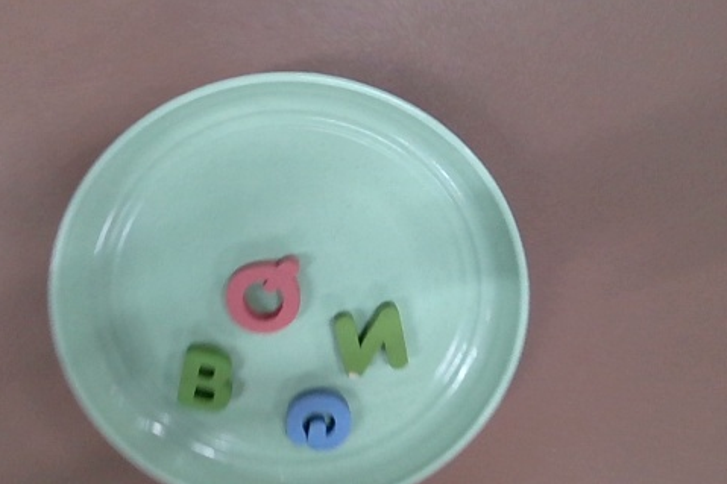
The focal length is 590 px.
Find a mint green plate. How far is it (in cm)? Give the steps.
Pixel: (272, 155)
Opposite edges: (49, 294), (528, 294)
Apparent span = 528 - 49 = 479 px
True span ≈ 19.5 cm
Distance = focal length · true span / apparent span = 590 · 19.5 / 479 = 24.0 cm
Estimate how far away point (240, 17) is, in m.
0.23
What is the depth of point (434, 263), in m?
0.25
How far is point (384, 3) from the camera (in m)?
0.22
